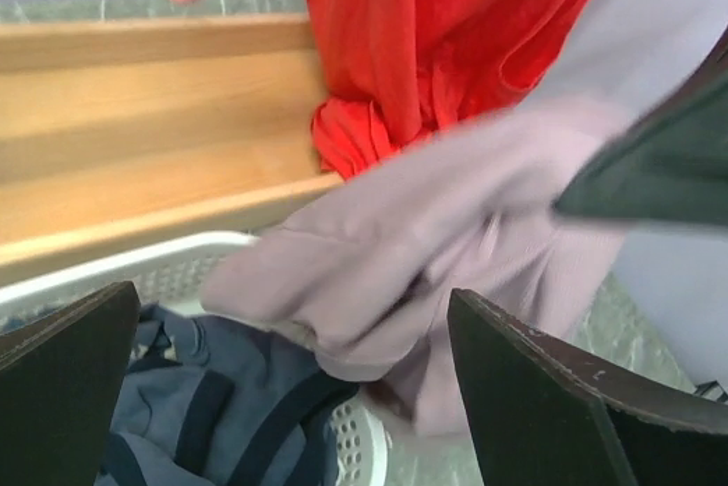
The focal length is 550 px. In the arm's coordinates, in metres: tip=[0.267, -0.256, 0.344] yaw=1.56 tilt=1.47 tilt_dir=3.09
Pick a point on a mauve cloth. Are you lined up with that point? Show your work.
Mauve cloth: pixel (363, 268)
Going straight down, the gripper lands at: (179, 438)
Gap right in the picture ≈ 0.049 m
Gap up in the picture ≈ 0.049 m
Picture right, in the arm's axes = (cos(yaw), sin(yaw)) = (cos(1.56), sin(1.56)) = (0.011, 1.000)
Picture up, in the arm's axes = (-sin(yaw), cos(yaw)) = (-1.000, 0.011)
Move = gap right × picture right + gap up × picture up = 0.049 × (0.011, 1.000) + 0.049 × (-1.000, 0.011) = (-0.048, 0.050) m
New position = tip + move = (0.267, -0.256) + (-0.048, 0.050) = (0.219, -0.206) m
Length of the move = √((-0.048)² + 0.050²) = 0.069 m
Lined up (within 0.02 m)? 0.069 ≥ 0.02, so no
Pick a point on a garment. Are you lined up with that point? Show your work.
Garment: pixel (421, 55)
Going straight down, the gripper lands at: (179, 438)
Gap right in the picture ≈ 0.171 m
Gap up in the picture ≈ 0.358 m
Picture right, in the arm's axes = (cos(yaw), sin(yaw)) = (cos(1.56), sin(1.56)) = (0.011, 1.000)
Picture up, in the arm's axes = (-sin(yaw), cos(yaw)) = (-1.000, 0.011)
Move = gap right × picture right + gap up × picture up = 0.171 × (0.011, 1.000) + 0.358 × (-1.000, 0.011) = (-0.356, 0.175) m
New position = tip + move = (0.267, -0.256) + (-0.356, 0.175) = (-0.089, -0.081) m
Length of the move = √((-0.356)² + 0.175²) = 0.397 m
Lined up (within 0.02 m)? 0.397 ≥ 0.02, so no
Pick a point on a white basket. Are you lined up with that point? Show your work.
White basket: pixel (168, 271)
Going straight down, the gripper lands at: (179, 438)
Gap right in the picture ≈ -0.015 m
Gap up in the picture ≈ 0.140 m
Picture right, in the arm's axes = (cos(yaw), sin(yaw)) = (cos(1.56), sin(1.56)) = (0.011, 1.000)
Picture up, in the arm's axes = (-sin(yaw), cos(yaw)) = (-1.000, 0.011)
Move = gap right × picture right + gap up × picture up = -0.015 × (0.011, 1.000) + 0.140 × (-1.000, 0.011) = (-0.140, -0.013) m
New position = tip + move = (0.267, -0.256) + (-0.140, -0.013) = (0.127, -0.269) m
Length of the move = √((-0.140)² + (-0.013)²) = 0.141 m
Lined up (within 0.02 m)? 0.141 ≥ 0.02, so no
